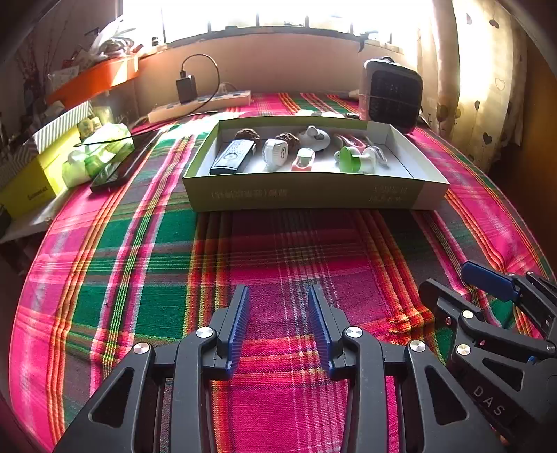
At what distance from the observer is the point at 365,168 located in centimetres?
19.0

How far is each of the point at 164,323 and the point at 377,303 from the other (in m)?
0.136

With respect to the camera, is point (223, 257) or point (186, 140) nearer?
point (223, 257)

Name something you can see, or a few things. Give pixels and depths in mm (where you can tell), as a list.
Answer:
- pink clip (304,159): 192 mm
- yellow box (31,181)
- black phone (122,164): 268 mm
- green spool (350,159): 182 mm
- white round cap (275,150): 203 mm
- black remote (232,157): 191 mm

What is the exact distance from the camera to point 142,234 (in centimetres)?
16.4

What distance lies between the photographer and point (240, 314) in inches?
3.72

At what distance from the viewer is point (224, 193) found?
0.527 ft

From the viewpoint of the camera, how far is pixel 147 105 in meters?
0.480

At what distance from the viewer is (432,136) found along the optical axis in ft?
1.161

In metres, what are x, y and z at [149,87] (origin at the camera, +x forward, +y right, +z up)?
(0.443, -0.391, 0.453)

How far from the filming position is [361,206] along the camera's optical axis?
0.174 m

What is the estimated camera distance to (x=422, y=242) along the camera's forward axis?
15.4 cm

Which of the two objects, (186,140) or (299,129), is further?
(186,140)

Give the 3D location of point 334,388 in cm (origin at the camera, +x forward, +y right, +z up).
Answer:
(9.0, 3.0, -8.0)

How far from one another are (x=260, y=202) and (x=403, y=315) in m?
0.134

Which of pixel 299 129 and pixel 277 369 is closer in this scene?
pixel 277 369

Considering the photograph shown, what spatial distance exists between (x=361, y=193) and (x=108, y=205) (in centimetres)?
27.3

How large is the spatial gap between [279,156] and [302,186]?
0.225ft
